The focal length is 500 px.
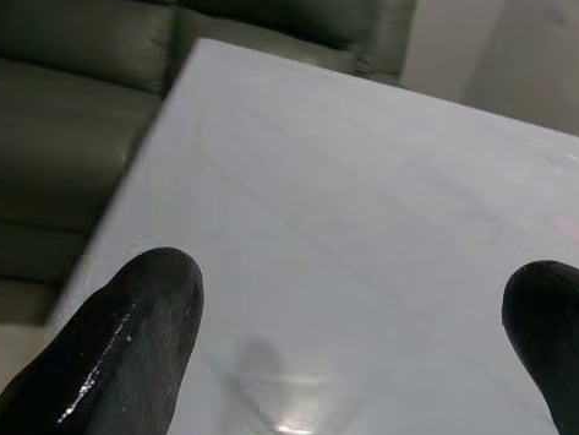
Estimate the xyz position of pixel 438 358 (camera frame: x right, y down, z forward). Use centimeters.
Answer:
(7.3, 6.9, 23.4)

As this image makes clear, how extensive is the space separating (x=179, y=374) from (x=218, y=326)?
127mm

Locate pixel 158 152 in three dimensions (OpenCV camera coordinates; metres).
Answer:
(-0.089, -0.044, 0.346)

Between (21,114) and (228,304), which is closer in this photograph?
(228,304)

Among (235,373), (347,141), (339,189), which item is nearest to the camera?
(235,373)

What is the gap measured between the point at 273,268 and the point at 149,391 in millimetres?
190

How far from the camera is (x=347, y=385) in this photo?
0.674 ft

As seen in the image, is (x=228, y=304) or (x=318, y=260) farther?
(x=318, y=260)

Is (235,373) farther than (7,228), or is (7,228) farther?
(7,228)

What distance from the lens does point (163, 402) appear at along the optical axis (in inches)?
3.24

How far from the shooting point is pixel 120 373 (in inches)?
2.57

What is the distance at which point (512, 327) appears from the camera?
0.316 ft

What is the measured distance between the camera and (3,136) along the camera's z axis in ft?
2.891

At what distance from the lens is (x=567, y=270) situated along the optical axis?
0.086 metres

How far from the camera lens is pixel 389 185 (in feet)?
1.332

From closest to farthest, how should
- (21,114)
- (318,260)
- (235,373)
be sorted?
(235,373), (318,260), (21,114)

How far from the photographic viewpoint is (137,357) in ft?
0.231

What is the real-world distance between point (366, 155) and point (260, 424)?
31.6 cm

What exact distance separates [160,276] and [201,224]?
0.647ft

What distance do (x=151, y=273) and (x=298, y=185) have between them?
0.277 metres

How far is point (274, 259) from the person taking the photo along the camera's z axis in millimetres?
271

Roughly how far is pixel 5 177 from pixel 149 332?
3.057 ft

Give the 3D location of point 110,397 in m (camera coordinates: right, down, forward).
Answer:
(-0.022, 0.023, 0.063)
